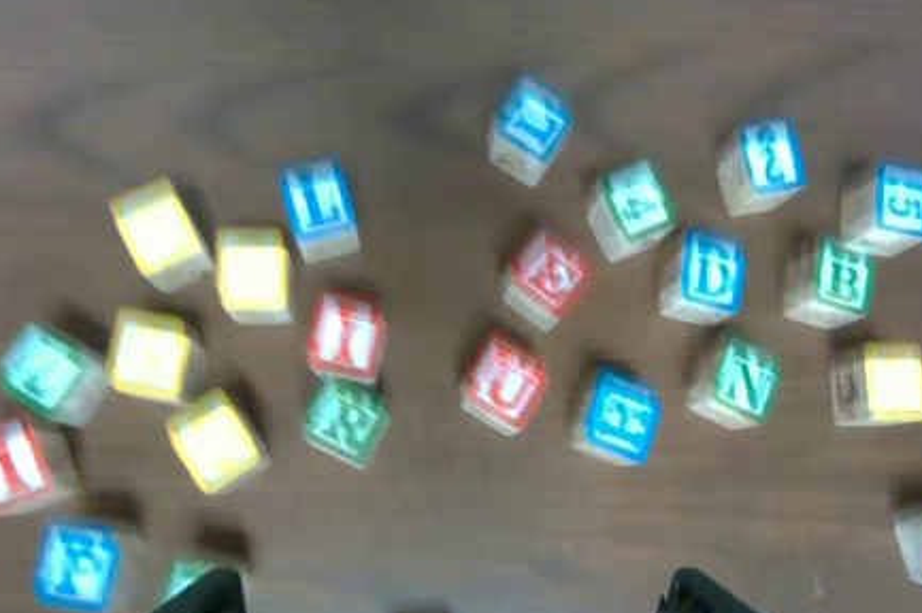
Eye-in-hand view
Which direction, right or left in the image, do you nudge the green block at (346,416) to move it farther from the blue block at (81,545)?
right
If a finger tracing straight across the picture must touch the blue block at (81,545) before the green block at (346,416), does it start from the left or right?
left
